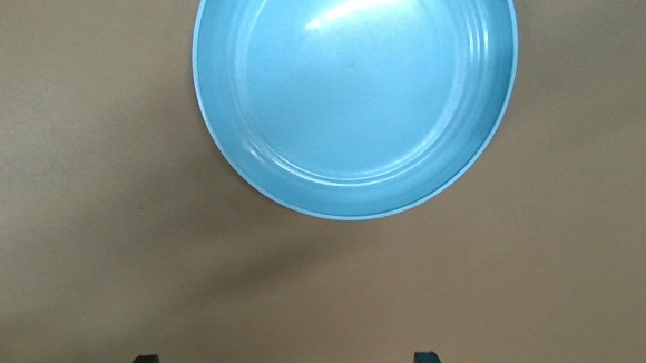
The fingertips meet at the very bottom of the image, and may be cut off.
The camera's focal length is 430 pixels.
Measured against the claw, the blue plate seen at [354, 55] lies right.
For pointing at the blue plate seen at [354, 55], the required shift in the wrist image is up.
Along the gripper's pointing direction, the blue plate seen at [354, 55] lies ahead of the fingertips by 0.13 m.
